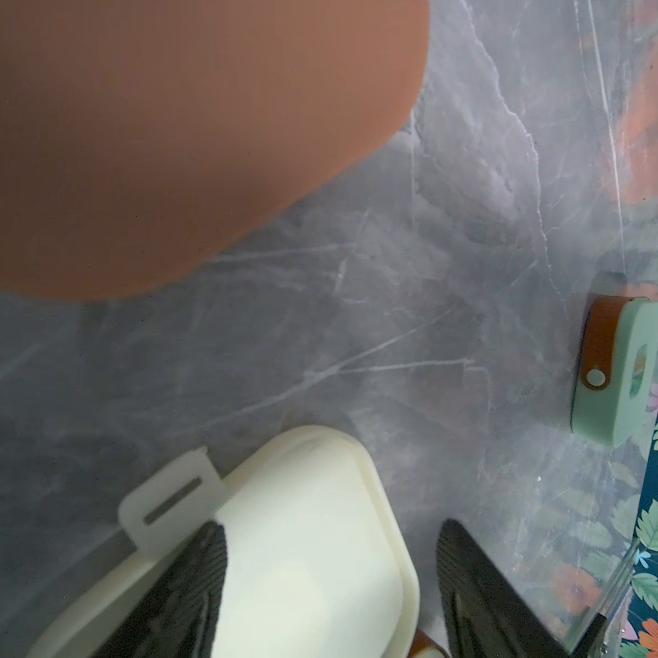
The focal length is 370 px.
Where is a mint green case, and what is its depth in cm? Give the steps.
Position in the image: (610, 409)
Opposite edges: (601, 444), (629, 300)
Size in the image = √((629 - 601)² + (444 - 300)²) = 147 px
Actual size ≈ 10.2 cm
Distance = focal length · actual size / size in the image = 370 · 10.2 / 147 = 25.7 cm
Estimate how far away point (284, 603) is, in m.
0.117
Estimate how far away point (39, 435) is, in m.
0.072
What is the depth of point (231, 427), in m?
0.098
